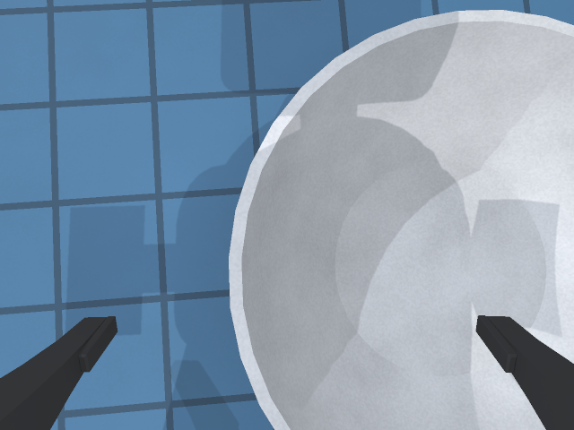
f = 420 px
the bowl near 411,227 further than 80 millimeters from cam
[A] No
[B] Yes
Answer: [B]
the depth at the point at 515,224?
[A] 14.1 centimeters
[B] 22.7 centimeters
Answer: [A]
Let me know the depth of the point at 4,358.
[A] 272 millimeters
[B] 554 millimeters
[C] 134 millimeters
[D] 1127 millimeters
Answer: [C]
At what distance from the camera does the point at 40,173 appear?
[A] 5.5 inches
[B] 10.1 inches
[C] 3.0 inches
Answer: [A]
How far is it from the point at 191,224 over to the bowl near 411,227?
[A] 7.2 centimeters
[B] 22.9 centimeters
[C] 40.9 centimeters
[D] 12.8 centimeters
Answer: [A]
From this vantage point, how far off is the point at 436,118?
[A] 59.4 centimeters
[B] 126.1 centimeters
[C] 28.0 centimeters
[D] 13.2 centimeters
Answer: [D]
